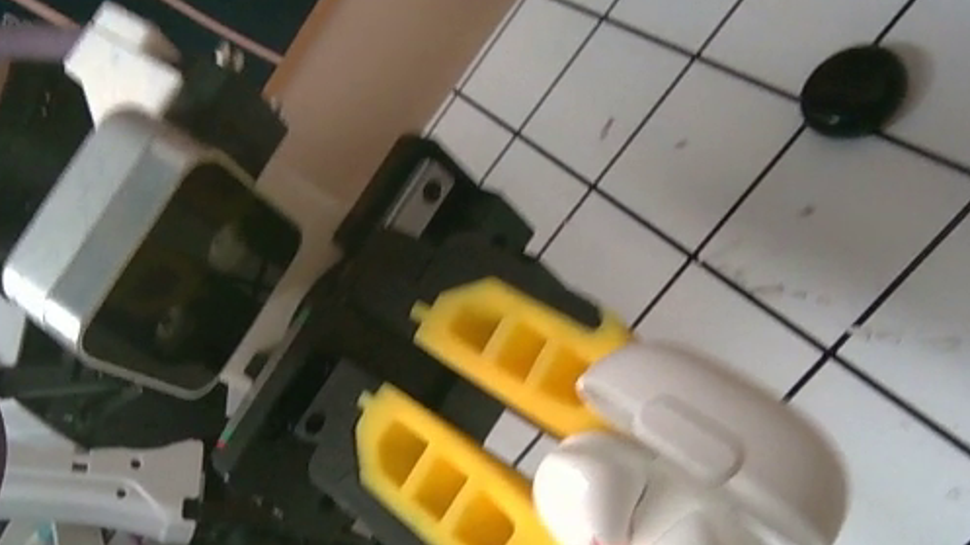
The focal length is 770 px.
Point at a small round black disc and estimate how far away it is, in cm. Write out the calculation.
Location: (851, 94)
Edges: (853, 47), (853, 137)
Span in the image = 137 - 47 = 90 px
Actual span: about 4.8 cm
Distance = focal length * actual span / span in the image = 770 * 4.8 / 90 = 41.1 cm
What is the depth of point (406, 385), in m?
0.195
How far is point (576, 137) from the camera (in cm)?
53.7
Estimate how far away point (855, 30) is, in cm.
41.2
